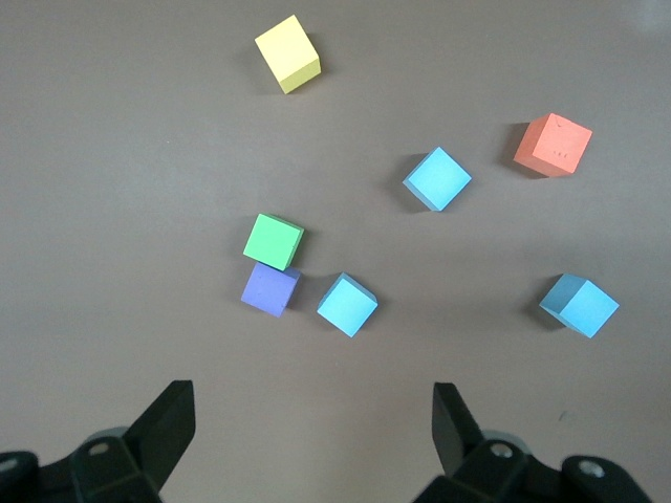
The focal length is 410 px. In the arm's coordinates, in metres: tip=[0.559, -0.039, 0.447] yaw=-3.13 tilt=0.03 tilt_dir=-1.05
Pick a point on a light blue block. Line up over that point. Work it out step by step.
Light blue block: pixel (438, 178)
Going straight down, the gripper lands at: (336, 279)
Offset right in the image: about 0.141 m
Offset up in the image: about 0.138 m
Image right, in the arm's axes = (cos(yaw), sin(yaw)) = (cos(-3.13), sin(-3.13)) = (-1.000, -0.012)
Image up, in the arm's axes = (-sin(yaw), cos(yaw)) = (0.012, -1.000)
Move = offset right * image right + offset up * image up = 0.141 * (-1.000, -0.012) + 0.138 * (0.012, -1.000) = (-0.139, -0.140) m
Goal = tip + move = (0.559, -0.039) + (-0.139, -0.140) = (0.420, -0.179) m
Distance to move = sqrt((-0.139)^2 + (-0.140)^2) = 0.197 m
Lined up before the move (within 0.02 m)? 0.197 >= 0.02, so no
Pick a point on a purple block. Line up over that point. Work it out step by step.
Purple block: pixel (268, 288)
Going straight down, the gripper lands at: (336, 279)
Offset right in the image: about -0.091 m
Offset up in the image: about -0.007 m
Image right, in the arm's axes = (cos(yaw), sin(yaw)) = (cos(-3.13), sin(-3.13)) = (-1.000, -0.012)
Image up, in the arm's axes = (-sin(yaw), cos(yaw)) = (0.012, -1.000)
Move = offset right * image right + offset up * image up = -0.091 * (-1.000, -0.012) + (-0.007) * (0.012, -1.000) = (0.091, 0.008) m
Goal = tip + move = (0.559, -0.039) + (0.091, 0.008) = (0.650, -0.031) m
Distance to move = sqrt(0.091^2 + 0.008^2) = 0.091 m
Lined up before the move (within 0.02 m)? 0.091 >= 0.02, so no
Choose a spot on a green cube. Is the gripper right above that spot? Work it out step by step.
Green cube: pixel (274, 241)
Going straight down, the gripper lands at: (336, 279)
Offset right in the image: about -0.081 m
Offset up in the image: about 0.058 m
Image right, in the arm's axes = (cos(yaw), sin(yaw)) = (cos(-3.13), sin(-3.13)) = (-1.000, -0.012)
Image up, in the arm's axes = (-sin(yaw), cos(yaw)) = (0.012, -1.000)
Move = offset right * image right + offset up * image up = -0.081 * (-1.000, -0.012) + 0.058 * (0.012, -1.000) = (0.082, -0.057) m
Goal = tip + move = (0.559, -0.039) + (0.082, -0.057) = (0.641, -0.096) m
Distance to move = sqrt(0.082^2 + (-0.057)^2) = 0.100 m
Lined up (within 0.02 m)? 0.100 >= 0.02, so no
